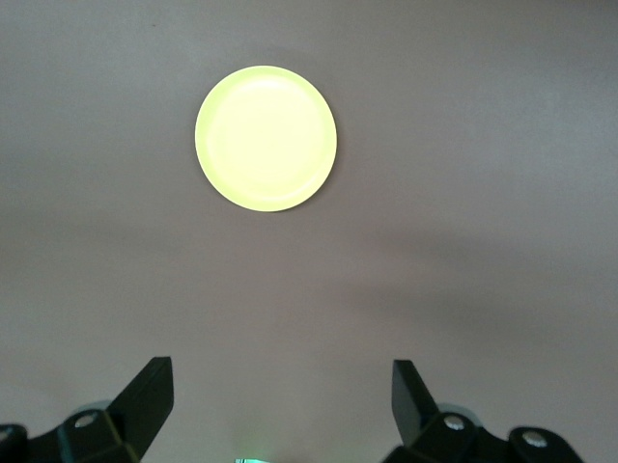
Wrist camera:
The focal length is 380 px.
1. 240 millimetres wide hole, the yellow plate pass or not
yes
